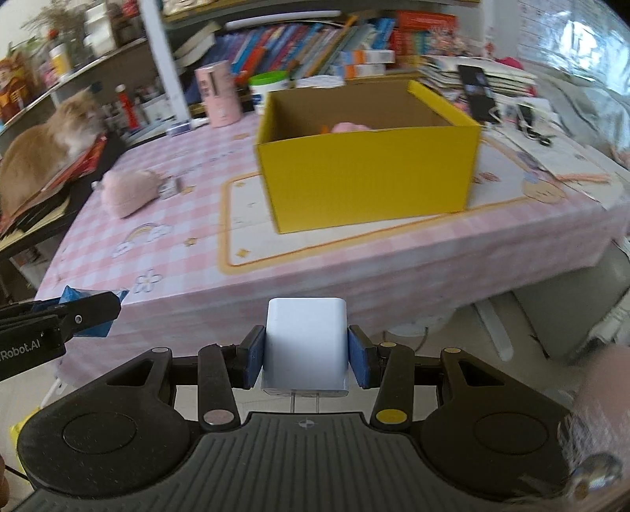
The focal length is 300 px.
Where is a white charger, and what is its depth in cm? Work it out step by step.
Position in the image: (305, 347)
Endpoints: (304, 297), (304, 396)
Span in pixels = 396 - 297 = 99 px
True span ≈ 4.6 cm
Distance from the camera = focal length * true span / span in pixels = 300 * 4.6 / 99 = 13.9 cm
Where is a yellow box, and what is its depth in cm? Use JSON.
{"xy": [368, 173], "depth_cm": 28.7}
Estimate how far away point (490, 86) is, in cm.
48.0
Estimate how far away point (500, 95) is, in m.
0.493
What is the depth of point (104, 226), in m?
0.436
